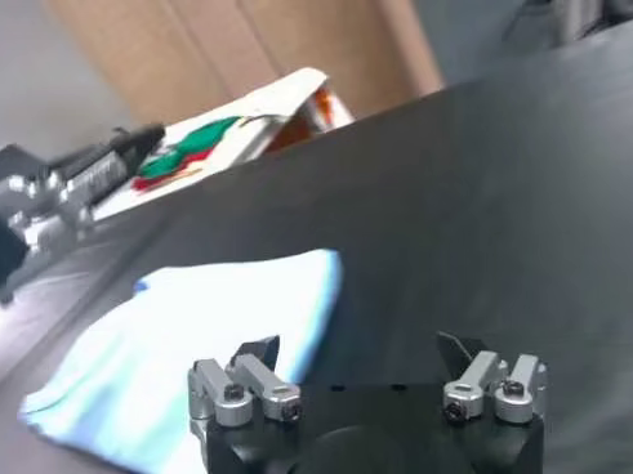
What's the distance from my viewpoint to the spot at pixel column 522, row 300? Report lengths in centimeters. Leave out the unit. 24.7
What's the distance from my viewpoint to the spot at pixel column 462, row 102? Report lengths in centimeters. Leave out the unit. 49.8
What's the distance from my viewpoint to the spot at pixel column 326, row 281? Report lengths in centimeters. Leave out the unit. 34.3
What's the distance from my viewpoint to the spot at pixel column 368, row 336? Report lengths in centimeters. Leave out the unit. 29.3
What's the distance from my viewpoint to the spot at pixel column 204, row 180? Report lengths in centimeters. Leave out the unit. 81.3
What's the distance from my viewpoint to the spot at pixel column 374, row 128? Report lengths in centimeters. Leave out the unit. 58.0
